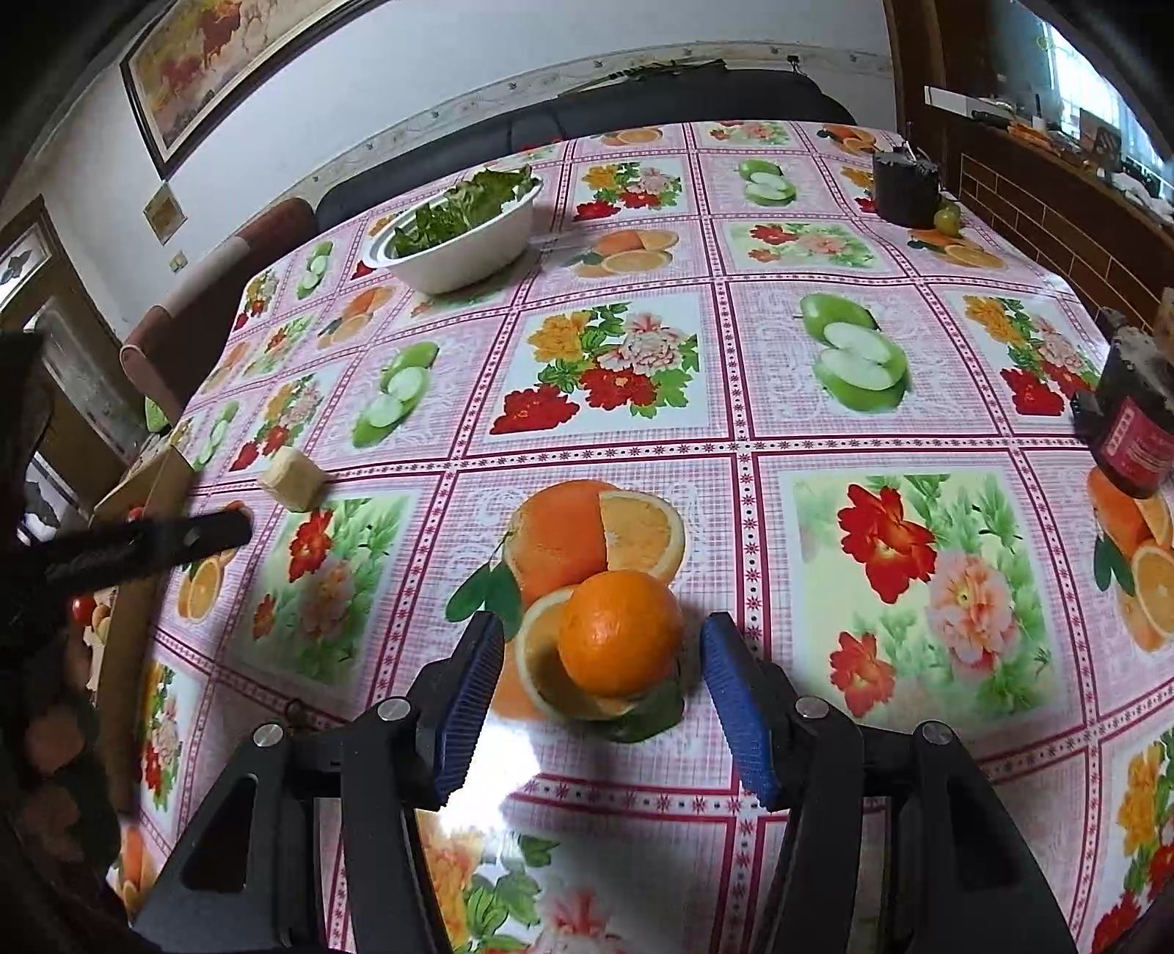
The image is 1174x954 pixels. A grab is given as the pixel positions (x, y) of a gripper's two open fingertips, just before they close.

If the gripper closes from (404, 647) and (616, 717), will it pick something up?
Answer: No

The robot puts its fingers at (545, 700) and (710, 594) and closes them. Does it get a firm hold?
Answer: Yes

